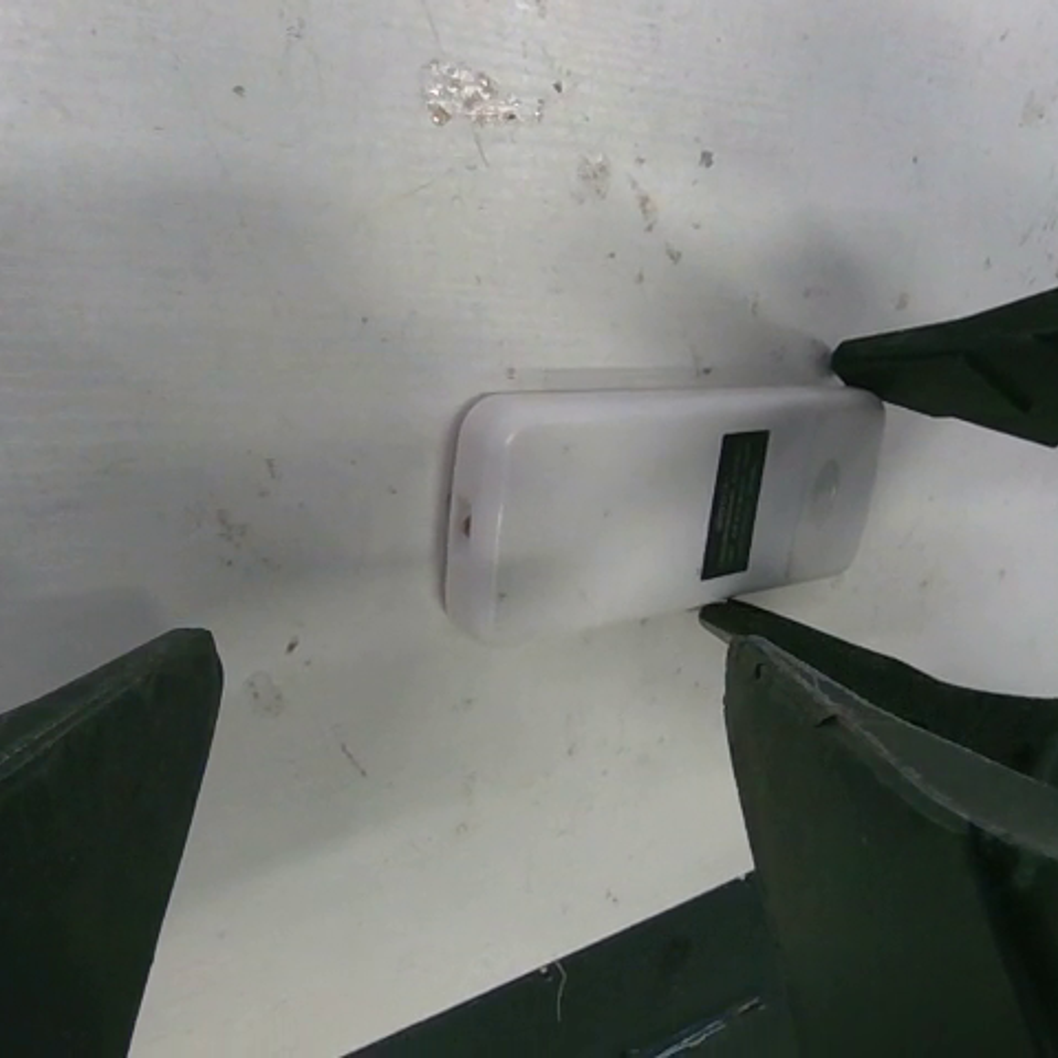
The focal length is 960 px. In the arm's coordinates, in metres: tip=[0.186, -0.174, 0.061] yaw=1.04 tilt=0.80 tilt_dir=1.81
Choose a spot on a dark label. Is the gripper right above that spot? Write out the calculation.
Dark label: at (743, 446)
Spot straight below the gripper: (316, 546)
Offset right in the picture ≈ 0.104 m
Offset up in the picture ≈ 0.009 m
Picture right, in the arm's axes = (cos(yaw), sin(yaw)) = (cos(1.04), sin(1.04)) = (0.506, 0.862)
Picture up, in the arm's axes = (-sin(yaw), cos(yaw)) = (-0.862, 0.506)
Move = offset right · picture right + offset up · picture up = 0.104 · (0.506, 0.862) + 0.009 · (-0.862, 0.506) = (0.045, 0.094) m
New position = tip + move = (0.186, -0.174) + (0.045, 0.094) = (0.231, -0.080) m
Length of the move = √(0.045² + 0.094²) = 0.104 m
Lined up (within 0.02 m)? 0.104 ≥ 0.02, so no
